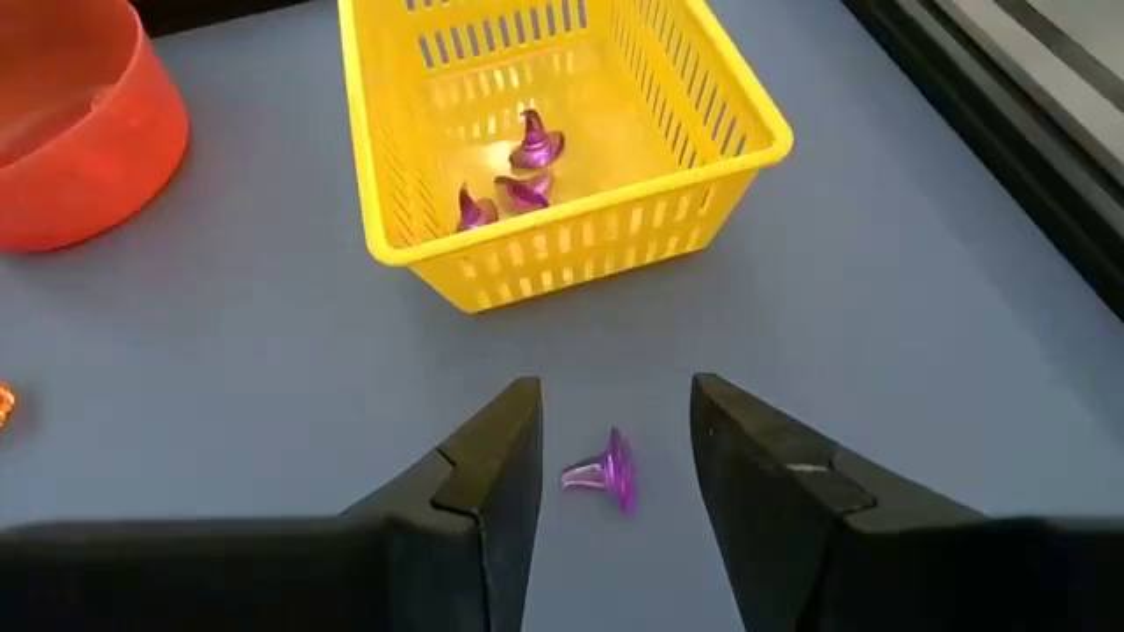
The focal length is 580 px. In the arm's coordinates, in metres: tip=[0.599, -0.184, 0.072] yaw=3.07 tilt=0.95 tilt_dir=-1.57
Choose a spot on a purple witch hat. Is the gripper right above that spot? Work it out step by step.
Purple witch hat: at (603, 473)
Where the gripper would land: (617, 505)
Gap right in the image ≈ -0.003 m
Gap up in the image ≈ 0.009 m
Image right, in the arm's axes = (cos(yaw), sin(yaw)) = (cos(3.07), sin(3.07)) = (-0.997, 0.072)
Image up, in the arm's axes = (-sin(yaw), cos(yaw)) = (-0.072, -0.997)
Move = gap right × image right + gap up × image up = -0.003 × (-0.997, 0.072) + 0.009 × (-0.072, -0.997) = (0.002, -0.009) m
Target = tip + move = (0.599, -0.184) + (0.002, -0.009) = (0.601, -0.193) m
Length of the move = √(0.002² + (-0.009)²) = 0.009 m
Lined up (within 0.02 m)? 0.009 < 0.02, so yes
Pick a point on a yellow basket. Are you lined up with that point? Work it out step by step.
Yellow basket: at (561, 150)
Where the gripper would land: (617, 505)
Gap right in the image ≈ -0.014 m
Gap up in the image ≈ 0.134 m
Image right, in the arm's axes = (cos(yaw), sin(yaw)) = (cos(3.07), sin(3.07)) = (-0.997, 0.072)
Image up, in the arm's axes = (-sin(yaw), cos(yaw)) = (-0.072, -0.997)
Move = gap right × image right + gap up × image up = -0.014 × (-0.997, 0.072) + 0.134 × (-0.072, -0.997) = (0.004, -0.135) m
Target = tip + move = (0.599, -0.184) + (0.004, -0.135) = (0.603, -0.319) m
Length of the move = √(0.004² + (-0.135)²) = 0.135 m
Lined up (within 0.02 m)? 0.135 ≥ 0.02, so no
